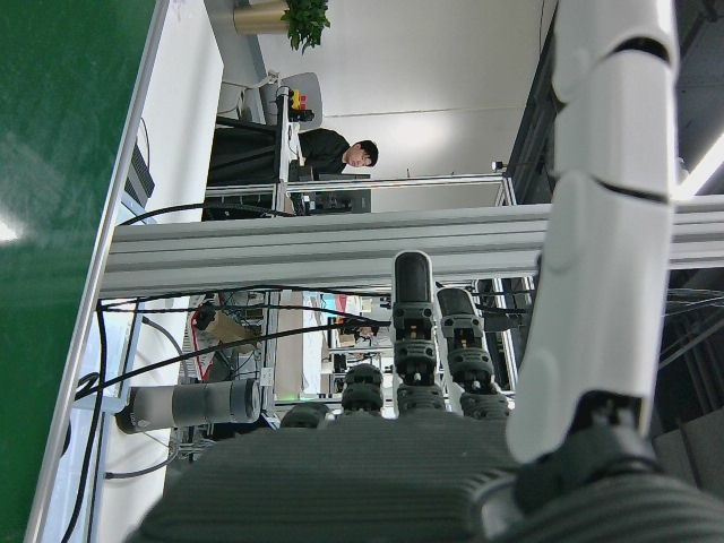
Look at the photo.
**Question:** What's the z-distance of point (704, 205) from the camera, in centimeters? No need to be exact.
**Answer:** 47 cm

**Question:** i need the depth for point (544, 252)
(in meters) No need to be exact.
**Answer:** 0.09 m

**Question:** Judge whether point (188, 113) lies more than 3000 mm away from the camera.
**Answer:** Nope

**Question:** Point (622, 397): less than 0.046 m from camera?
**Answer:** Nope

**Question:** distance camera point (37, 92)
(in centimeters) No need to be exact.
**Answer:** 25 cm

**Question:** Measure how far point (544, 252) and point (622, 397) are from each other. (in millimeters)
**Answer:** 25 mm

